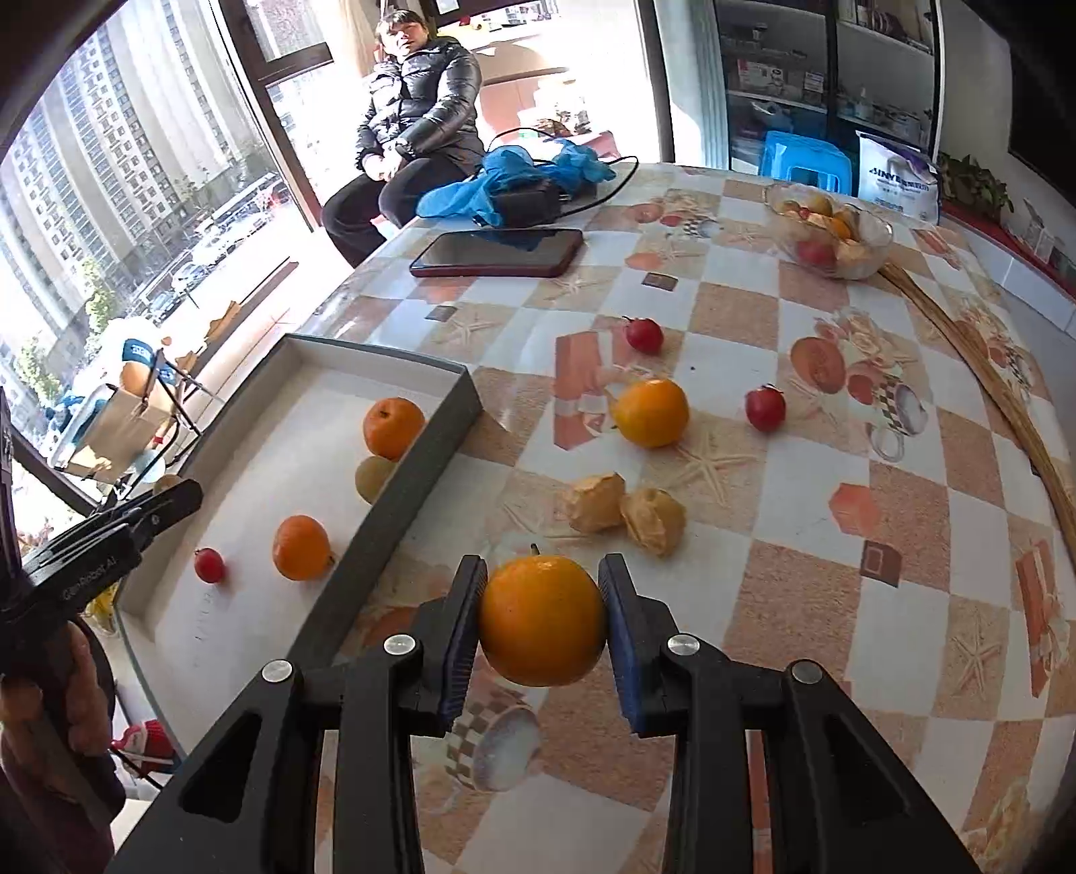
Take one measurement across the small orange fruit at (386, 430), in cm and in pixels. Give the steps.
Physical span: about 3.5 cm
Edge pixels: (372, 452), (408, 400)
Span in pixels = sqrt((408 - 372)^2 + (452 - 400)^2) = 63 px
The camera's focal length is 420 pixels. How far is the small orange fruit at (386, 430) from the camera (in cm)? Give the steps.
Distance from the camera = focal length * physical span / span in pixels = 420 * 3.5 / 63 = 23.3 cm
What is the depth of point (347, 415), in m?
0.267
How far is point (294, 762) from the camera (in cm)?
4.6
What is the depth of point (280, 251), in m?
1.619
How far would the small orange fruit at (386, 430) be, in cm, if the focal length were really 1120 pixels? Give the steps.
Distance from the camera = focal length * physical span / span in pixels = 1120 * 3.5 / 63 = 62.2 cm
